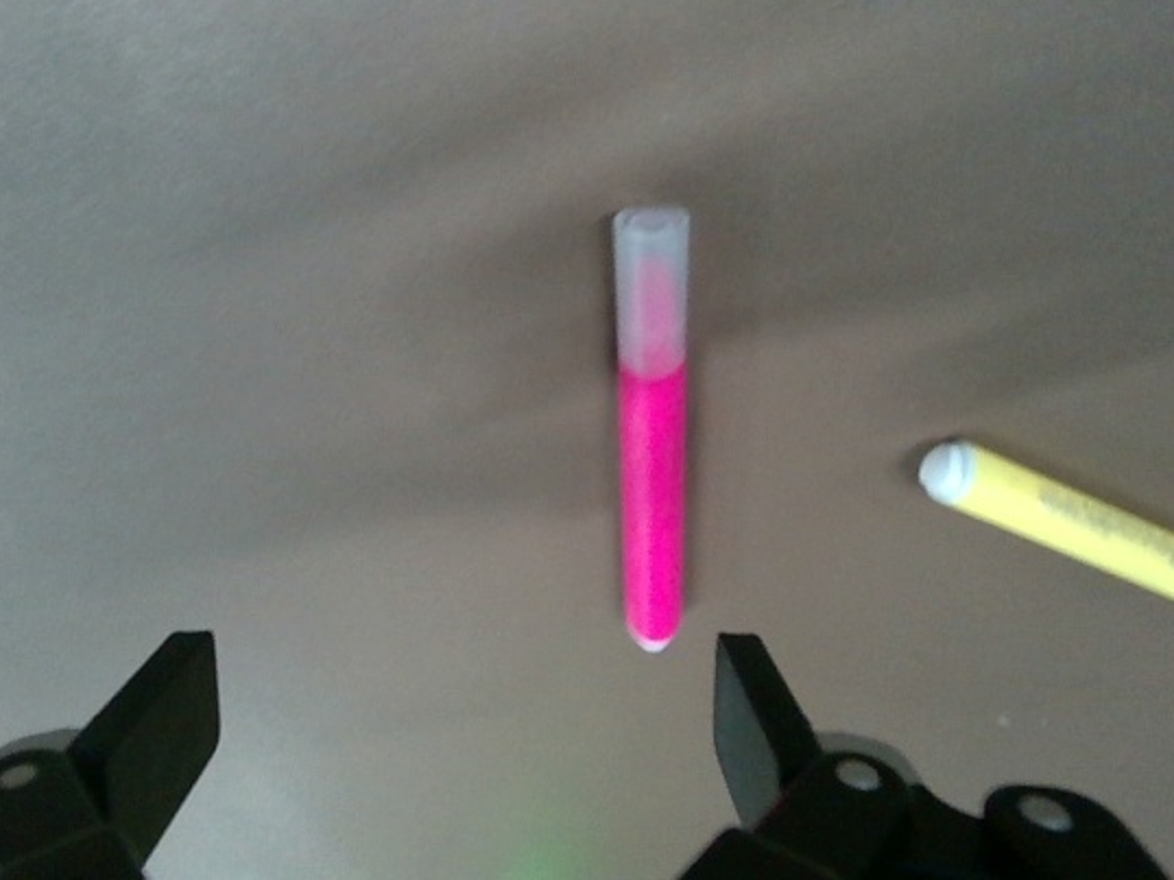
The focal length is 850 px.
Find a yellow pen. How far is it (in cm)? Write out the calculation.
Position in the image: (1061, 518)
Opposite edges: (1058, 553), (1084, 491)
Span in the image = √((1084 - 1058)² + (553 - 491)²) = 67 px
Real span ≈ 1.7 cm
Depth = focal length × real span / span in the image = 850 × 1.7 / 67 = 21.6 cm
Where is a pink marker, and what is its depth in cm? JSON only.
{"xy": [653, 435], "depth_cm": 20.7}
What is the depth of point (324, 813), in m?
0.349
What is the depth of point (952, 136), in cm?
16.8
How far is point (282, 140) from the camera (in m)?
0.186
